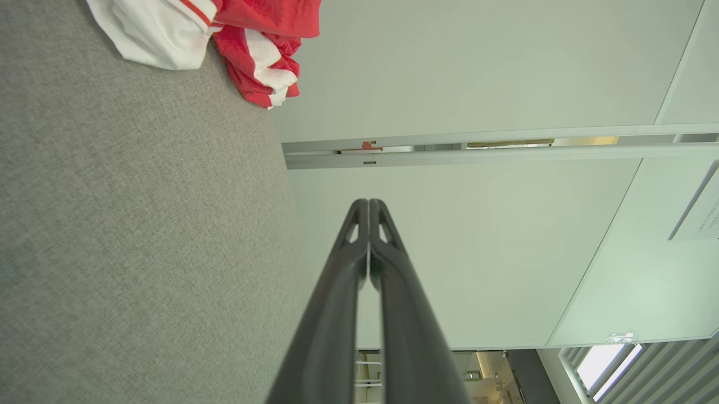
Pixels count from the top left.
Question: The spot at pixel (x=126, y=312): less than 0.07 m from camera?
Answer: no

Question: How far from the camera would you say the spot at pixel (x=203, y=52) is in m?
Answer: approximately 0.200 m

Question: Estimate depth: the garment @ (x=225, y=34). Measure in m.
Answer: approximately 0.230 m

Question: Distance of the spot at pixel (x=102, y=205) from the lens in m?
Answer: approximately 0.141 m

